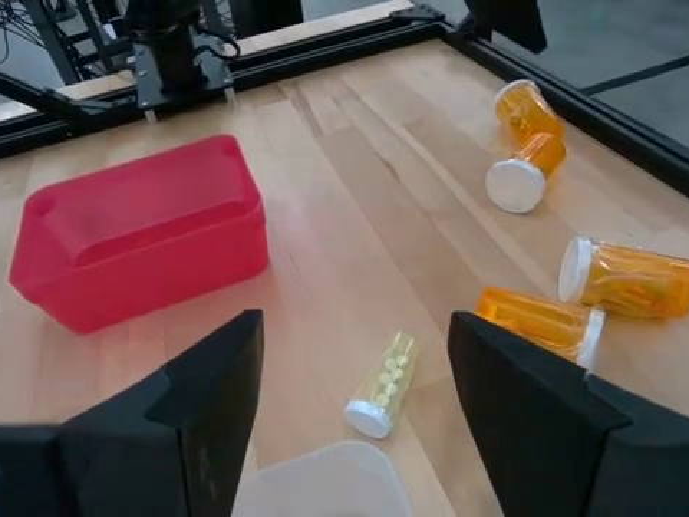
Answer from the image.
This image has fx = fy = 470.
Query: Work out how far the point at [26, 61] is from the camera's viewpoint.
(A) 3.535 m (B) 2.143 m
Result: B
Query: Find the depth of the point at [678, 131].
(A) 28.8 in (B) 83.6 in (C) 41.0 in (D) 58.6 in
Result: B
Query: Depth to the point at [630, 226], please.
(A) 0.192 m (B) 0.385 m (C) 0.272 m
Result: B
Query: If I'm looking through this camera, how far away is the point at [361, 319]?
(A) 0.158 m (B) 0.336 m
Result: B
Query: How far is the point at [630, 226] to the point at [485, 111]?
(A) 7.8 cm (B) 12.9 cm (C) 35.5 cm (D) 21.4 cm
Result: D
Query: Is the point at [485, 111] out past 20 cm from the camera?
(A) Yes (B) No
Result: A
